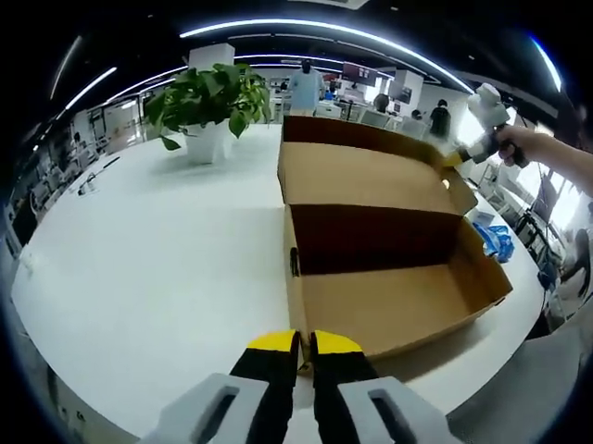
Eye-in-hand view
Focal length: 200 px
Where along the depth axis is point x=261, y=84, counting from the camera? 43.3 centimeters
Please tell me the depth of point x=286, y=205 as seen from the camera. 19.2 centimeters
Distance of point x=400, y=374 from the lens? 15.5 centimeters
Determine whether point x=303, y=169 is located at a distance greater than 20 centimeters from the camera. yes
From this vantage point, how far off is point x=182, y=292? 20.7 centimeters
Point x=378, y=141 is how far from point x=182, y=292? 37.9 centimeters
For this image, is the camera closer to point x=378, y=141 or not, when compared with point x=230, y=351? no
Based on this photo, what's the distance between point x=400, y=374 and point x=261, y=84? 70.9 centimeters
